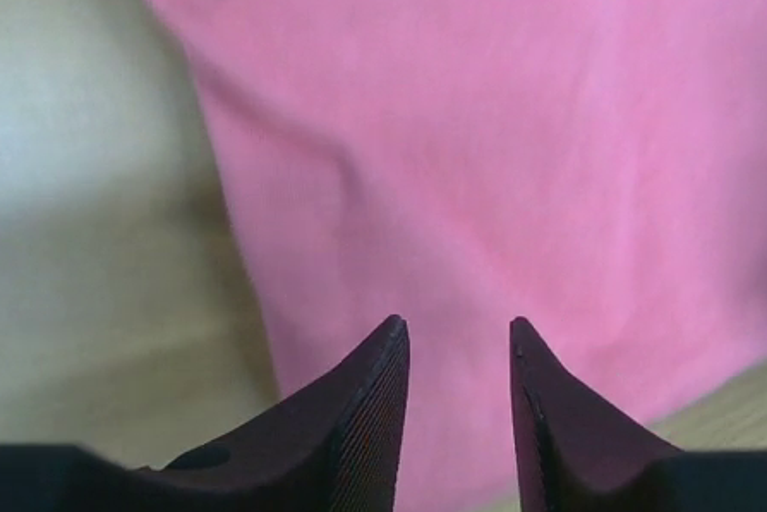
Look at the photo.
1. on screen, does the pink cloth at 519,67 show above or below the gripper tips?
above
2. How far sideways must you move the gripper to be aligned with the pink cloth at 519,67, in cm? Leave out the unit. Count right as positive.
1.8
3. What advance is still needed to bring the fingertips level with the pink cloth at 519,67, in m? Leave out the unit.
0.098
